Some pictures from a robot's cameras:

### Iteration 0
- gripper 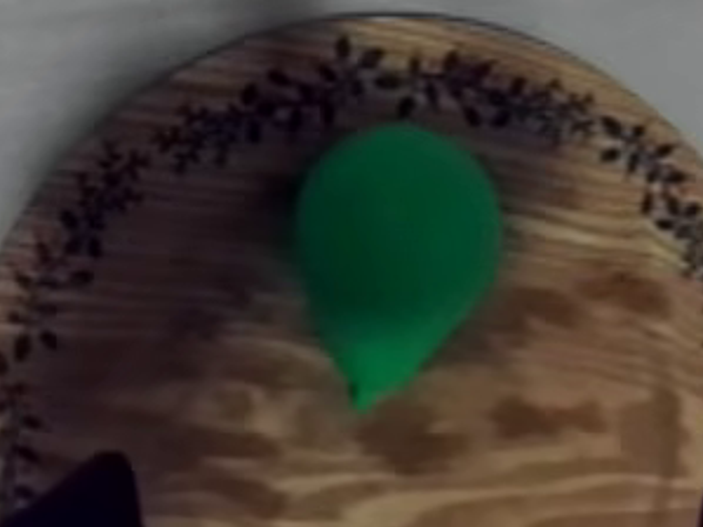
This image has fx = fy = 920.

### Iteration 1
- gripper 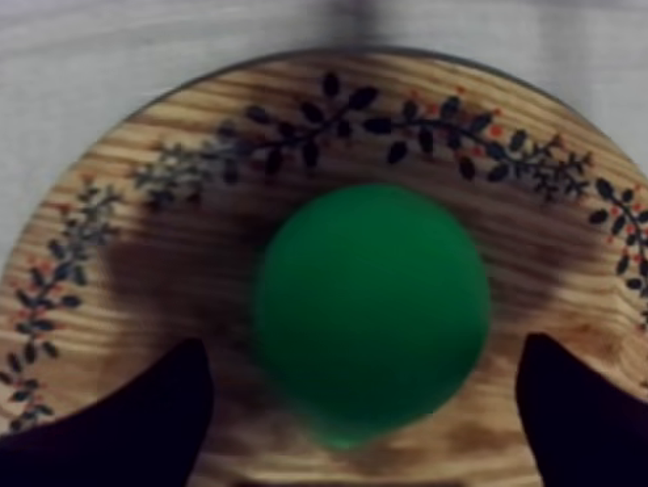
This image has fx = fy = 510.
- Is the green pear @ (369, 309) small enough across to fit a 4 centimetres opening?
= no
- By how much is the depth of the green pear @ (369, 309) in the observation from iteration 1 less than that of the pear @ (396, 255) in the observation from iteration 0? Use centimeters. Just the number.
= 13.9
